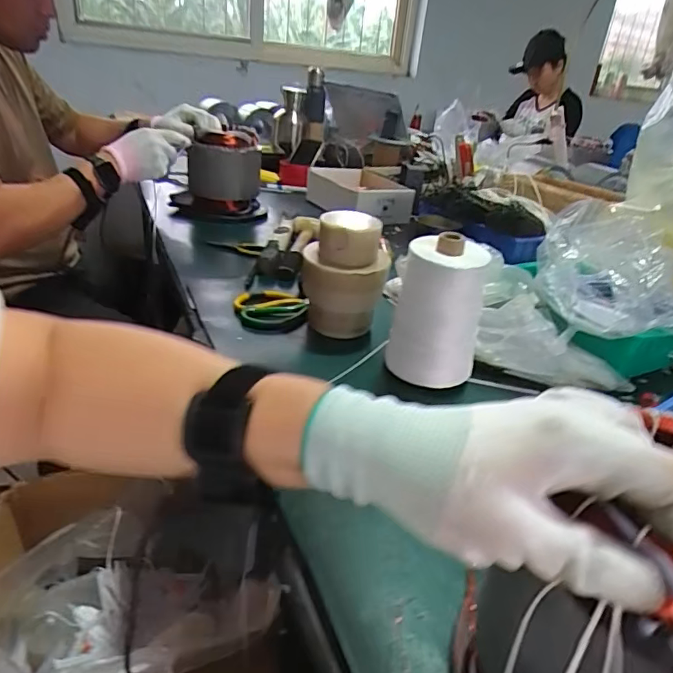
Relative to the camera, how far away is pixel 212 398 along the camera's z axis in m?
0.262

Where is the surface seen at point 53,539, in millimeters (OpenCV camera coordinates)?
(-398, 286, 716)

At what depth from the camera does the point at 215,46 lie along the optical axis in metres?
2.496

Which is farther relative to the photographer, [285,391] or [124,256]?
[124,256]

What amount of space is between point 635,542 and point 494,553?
0.056m

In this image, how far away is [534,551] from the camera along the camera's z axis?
0.629ft

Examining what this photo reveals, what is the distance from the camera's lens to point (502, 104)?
250.6 cm

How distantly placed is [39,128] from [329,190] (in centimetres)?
65.3

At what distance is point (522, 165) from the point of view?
4.414 ft

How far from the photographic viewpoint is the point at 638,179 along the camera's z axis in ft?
2.816

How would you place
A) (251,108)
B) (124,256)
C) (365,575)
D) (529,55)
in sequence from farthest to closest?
(529,55), (251,108), (124,256), (365,575)

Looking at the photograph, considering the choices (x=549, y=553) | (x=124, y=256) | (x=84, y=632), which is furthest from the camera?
(x=124, y=256)

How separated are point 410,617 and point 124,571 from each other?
2.225ft

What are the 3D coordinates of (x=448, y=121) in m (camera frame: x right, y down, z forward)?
(0.446, -0.858, 2.027)

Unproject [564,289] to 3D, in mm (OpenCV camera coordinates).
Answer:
(303, -63, 677)

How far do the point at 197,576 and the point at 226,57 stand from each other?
241.1 cm

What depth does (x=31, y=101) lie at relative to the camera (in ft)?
3.461

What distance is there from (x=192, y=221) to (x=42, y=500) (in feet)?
2.030

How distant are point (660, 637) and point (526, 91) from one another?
107.31 inches

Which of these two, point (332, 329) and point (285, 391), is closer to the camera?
point (285, 391)

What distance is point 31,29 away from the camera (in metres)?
0.876

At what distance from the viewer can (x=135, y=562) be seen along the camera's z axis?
34.01 inches

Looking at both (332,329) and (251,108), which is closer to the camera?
(332,329)
